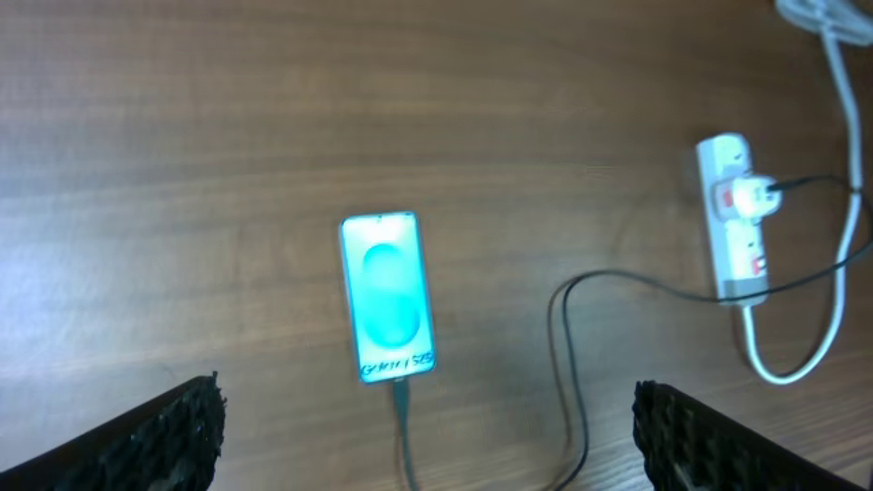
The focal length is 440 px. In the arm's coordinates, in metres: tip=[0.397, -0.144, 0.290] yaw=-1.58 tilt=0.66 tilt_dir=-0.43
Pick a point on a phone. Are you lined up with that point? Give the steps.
Phone: pixel (383, 258)
Going straight down, the gripper lands at: (328, 332)
Gap right in the image ≈ 0.046 m
Gap up in the image ≈ 0.065 m
Image right, in the arm's axes = (cos(yaw), sin(yaw)) = (cos(-1.58), sin(-1.58)) = (-0.009, -1.000)
Image up, in the arm's axes = (-sin(yaw), cos(yaw)) = (1.000, -0.009)
Move = gap right × image right + gap up × image up = 0.046 × (-0.009, -1.000) + 0.065 × (1.000, -0.009) = (0.065, -0.047) m
Target = tip + move = (0.397, -0.144) + (0.065, -0.047) = (0.462, -0.191) m
Distance to move = √(0.065² + (-0.047)²) = 0.080 m
Lined up (within 0.02 m)? 0.080 ≥ 0.02, so no
